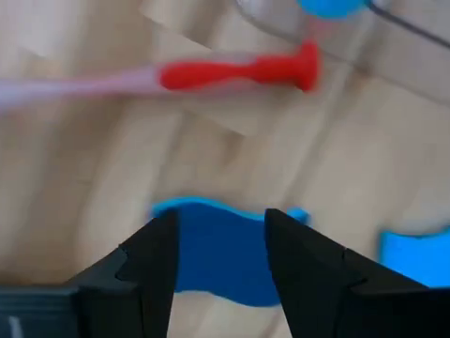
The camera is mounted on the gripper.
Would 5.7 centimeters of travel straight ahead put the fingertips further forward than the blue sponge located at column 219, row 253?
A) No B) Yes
A)
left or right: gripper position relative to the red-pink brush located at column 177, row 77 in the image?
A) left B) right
B)
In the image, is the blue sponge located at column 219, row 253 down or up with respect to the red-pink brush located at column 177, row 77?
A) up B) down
B)
